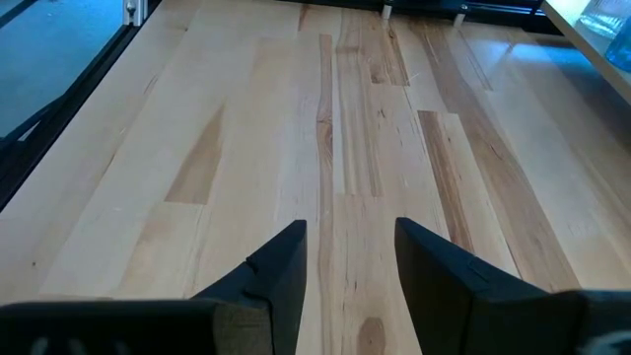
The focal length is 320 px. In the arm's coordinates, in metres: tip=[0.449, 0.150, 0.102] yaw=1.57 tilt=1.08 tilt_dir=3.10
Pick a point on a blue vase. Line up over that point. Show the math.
Blue vase: pixel (614, 53)
Where the gripper would land: (325, 327)
Error right in the picture ≈ 0.310 m
Error up in the picture ≈ 0.269 m
Picture right, in the arm's axes = (cos(yaw), sin(yaw)) = (cos(1.57), sin(1.57)) = (0.001, 1.000)
Picture up, in the arm's axes = (-sin(yaw), cos(yaw)) = (-1.000, 0.001)
Move = error right × picture right + error up × picture up = 0.310 × (0.001, 1.000) + 0.269 × (-1.000, 0.001) = (-0.269, 0.310) m
Target = tip + move = (0.449, 0.150) + (-0.269, 0.310) = (0.180, 0.460) m
Length of the move = √((-0.269)² + 0.310²) = 0.410 m
Lined up before the move (within 0.02 m)? 0.410 ≥ 0.02, so no
